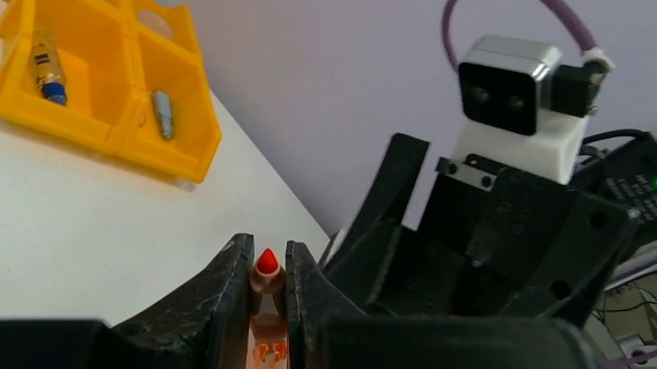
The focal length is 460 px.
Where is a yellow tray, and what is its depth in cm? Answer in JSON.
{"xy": [116, 60], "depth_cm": 52.3}
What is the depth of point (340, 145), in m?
0.793
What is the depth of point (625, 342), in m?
0.800
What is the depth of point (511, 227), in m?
0.217
